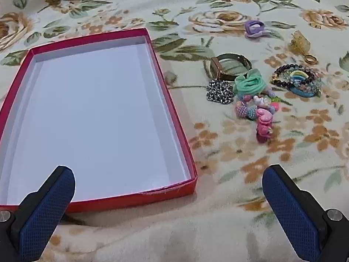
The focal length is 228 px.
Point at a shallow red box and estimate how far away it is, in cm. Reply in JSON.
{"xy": [91, 115], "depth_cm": 26.7}
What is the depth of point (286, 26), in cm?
41.0
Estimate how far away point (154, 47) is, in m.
0.38
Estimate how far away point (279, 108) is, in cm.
25.6
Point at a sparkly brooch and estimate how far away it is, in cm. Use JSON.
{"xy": [219, 91], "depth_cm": 29.0}
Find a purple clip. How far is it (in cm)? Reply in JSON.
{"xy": [254, 28], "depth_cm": 37.1}
